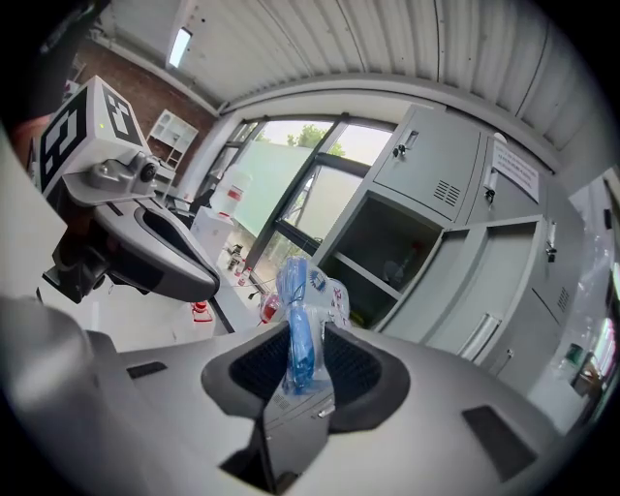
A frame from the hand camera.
Please tell me the depth of the spot at (300,224) as seen from the camera.
58.9 inches
Now find how far the spot at (323,306) is from the spot at (206,201).
84.7 inches
Can you tell how far the spot at (323,306) is from the camera?
4.7 inches
What is the depth value of the spot at (242,284)?
51.8 inches
Tell me how far into the scene the spot at (409,193) sits, measured from the camera.
13.8 inches
